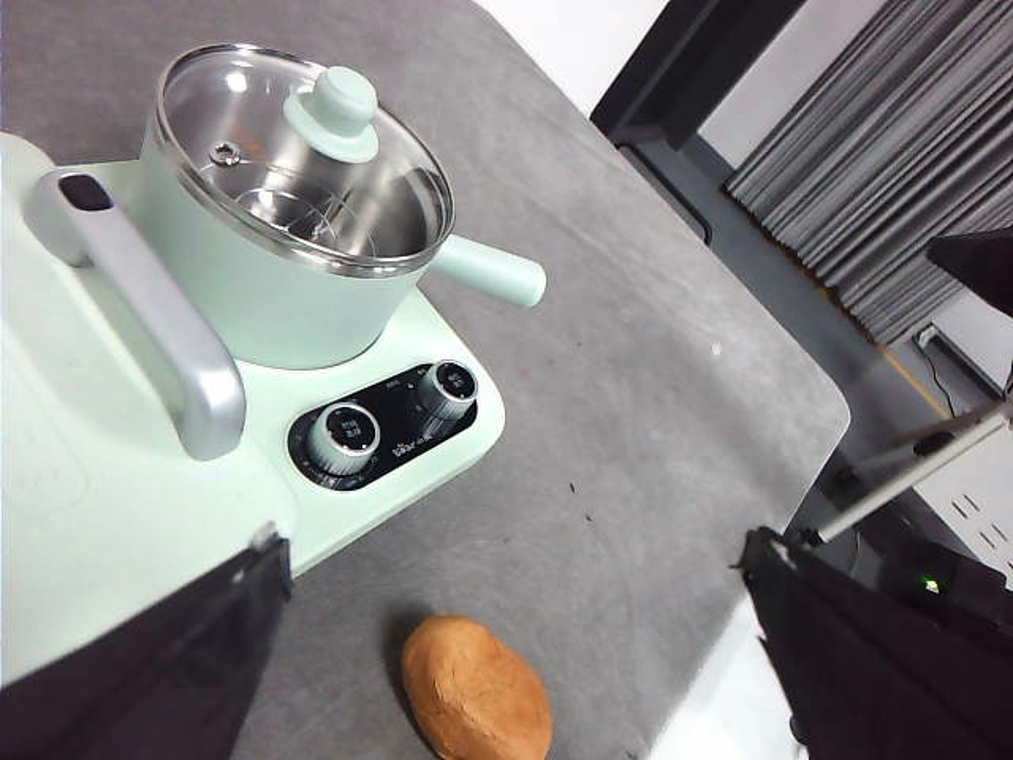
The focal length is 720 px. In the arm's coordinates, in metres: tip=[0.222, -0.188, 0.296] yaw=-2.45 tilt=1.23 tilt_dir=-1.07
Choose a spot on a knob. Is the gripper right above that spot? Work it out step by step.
Knob: at (342, 442)
Going straight down, the gripper lands: below the picture
Error right in the picture ~ -0.003 m
Error up in the picture ~ 0.179 m
Picture right, in the arm's axes = (cos(yaw), sin(yaw)) = (cos(-2.45), sin(-2.45)) = (-0.770, -0.638)
Picture up, in the arm's axes = (-sin(yaw), cos(yaw)) = (0.638, -0.770)
Move = error right * picture right + error up * picture up = -0.003 * (-0.770, -0.638) + 0.179 * (0.638, -0.770) = (0.117, -0.136) m
Target = tip + move = (0.222, -0.188) + (0.117, -0.136) = (0.339, -0.324) m
Length of the move = sqrt(0.117**2 + (-0.136)**2) = 0.179 m
Lined up (within 0.02 m)? 0.179 >= 0.02, so no
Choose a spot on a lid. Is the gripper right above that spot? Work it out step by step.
Lid: at (282, 141)
Going straight down, the gripper lands: below the picture
Error right in the picture ~ -0.081 m
Error up in the picture ~ 0.275 m
Picture right, in the arm's axes = (cos(yaw), sin(yaw)) = (cos(-2.45), sin(-2.45)) = (-0.770, -0.638)
Picture up, in the arm's axes = (-sin(yaw), cos(yaw)) = (0.638, -0.770)
Move = error right * picture right + error up * picture up = -0.081 * (-0.770, -0.638) + 0.275 * (0.638, -0.770) = (0.238, -0.160) m
Target = tip + move = (0.222, -0.188) + (0.238, -0.160) = (0.460, -0.348) m
Length of the move = sqrt(0.238**2 + (-0.160)**2) = 0.287 m
Lined up (within 0.02 m)? 0.287 >= 0.02, so no
